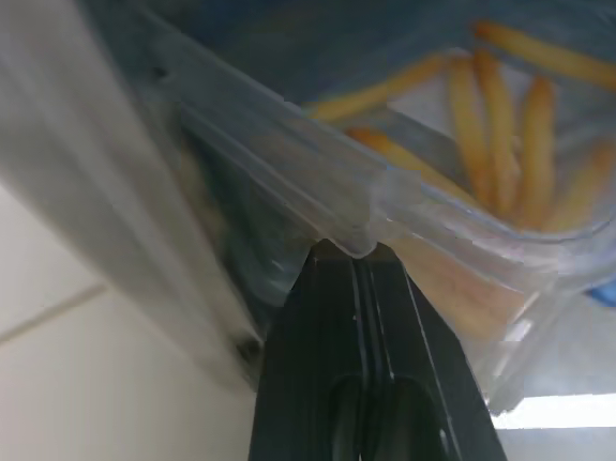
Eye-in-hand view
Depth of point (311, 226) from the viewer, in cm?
9 centimetres
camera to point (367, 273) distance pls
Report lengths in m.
0.08 metres
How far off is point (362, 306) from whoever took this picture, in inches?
3 inches
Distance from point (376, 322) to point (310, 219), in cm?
3 centimetres
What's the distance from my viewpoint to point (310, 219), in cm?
9 centimetres
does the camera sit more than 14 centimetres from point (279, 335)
no
